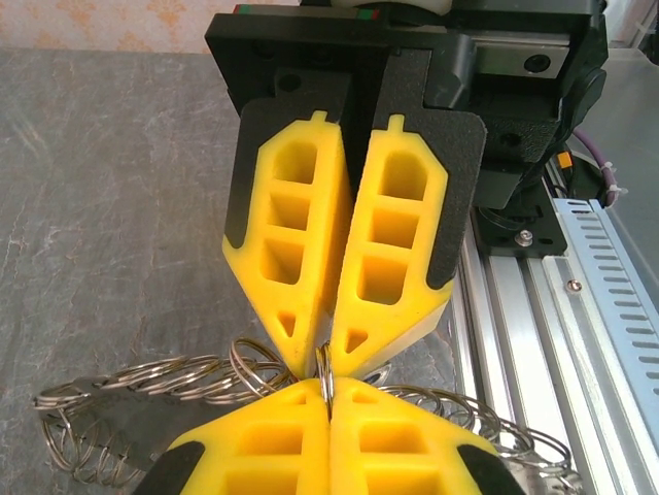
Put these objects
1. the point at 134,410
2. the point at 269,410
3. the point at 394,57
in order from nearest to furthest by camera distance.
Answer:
the point at 269,410
the point at 394,57
the point at 134,410

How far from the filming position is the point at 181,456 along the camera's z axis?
2.40 inches

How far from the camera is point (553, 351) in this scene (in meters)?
0.275

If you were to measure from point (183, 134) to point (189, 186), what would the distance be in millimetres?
90

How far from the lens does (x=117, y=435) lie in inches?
9.03

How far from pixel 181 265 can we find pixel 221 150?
0.503 ft

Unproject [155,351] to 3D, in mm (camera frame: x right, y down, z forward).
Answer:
(-116, 70, 276)

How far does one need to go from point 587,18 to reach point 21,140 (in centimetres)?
52.7

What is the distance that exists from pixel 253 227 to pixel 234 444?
2.02 inches

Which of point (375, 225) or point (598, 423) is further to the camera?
point (598, 423)

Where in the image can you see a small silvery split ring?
[326, 373]

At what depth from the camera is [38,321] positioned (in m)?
0.292

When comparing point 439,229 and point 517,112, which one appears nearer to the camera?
point 439,229

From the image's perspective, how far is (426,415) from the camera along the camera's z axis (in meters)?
0.073

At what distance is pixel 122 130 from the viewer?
449 millimetres

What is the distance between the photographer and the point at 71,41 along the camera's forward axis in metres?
0.650

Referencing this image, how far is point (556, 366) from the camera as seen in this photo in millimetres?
267

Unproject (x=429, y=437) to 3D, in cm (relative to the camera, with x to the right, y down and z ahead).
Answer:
(1.7, 3.1, 6.6)
